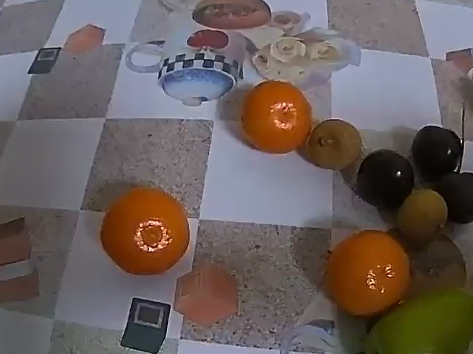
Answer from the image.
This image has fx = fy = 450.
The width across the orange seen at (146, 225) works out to 0.04 m.
